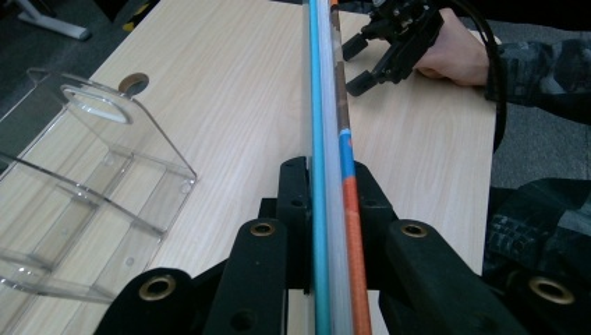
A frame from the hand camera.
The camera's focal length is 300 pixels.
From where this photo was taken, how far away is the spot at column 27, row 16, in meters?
1.735 meters.
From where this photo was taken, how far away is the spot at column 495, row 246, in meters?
0.337 meters.
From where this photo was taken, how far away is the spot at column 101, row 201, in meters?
0.258 meters.
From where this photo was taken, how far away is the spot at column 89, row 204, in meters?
0.375 meters.
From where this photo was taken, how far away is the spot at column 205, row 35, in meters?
0.515 meters.
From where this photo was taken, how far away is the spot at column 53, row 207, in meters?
0.379 meters.
